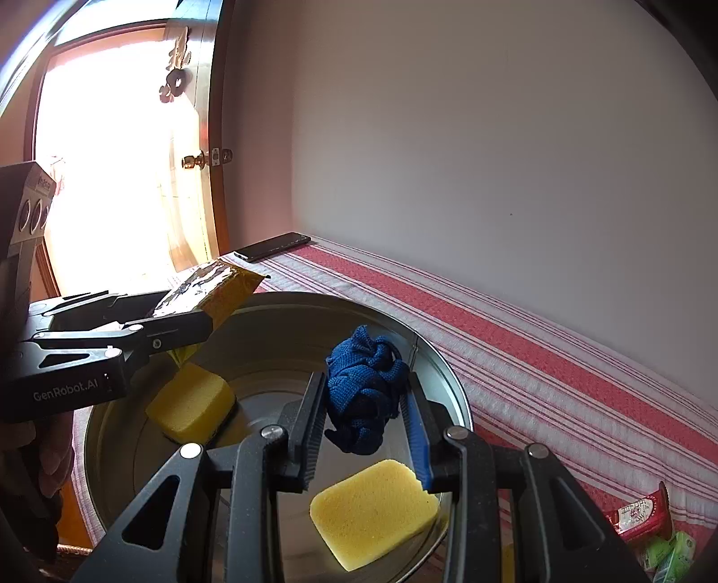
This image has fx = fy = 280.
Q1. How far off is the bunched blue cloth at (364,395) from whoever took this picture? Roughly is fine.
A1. 99 millimetres

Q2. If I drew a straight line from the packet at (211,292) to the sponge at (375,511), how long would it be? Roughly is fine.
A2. 158 millimetres

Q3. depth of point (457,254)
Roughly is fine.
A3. 439 millimetres

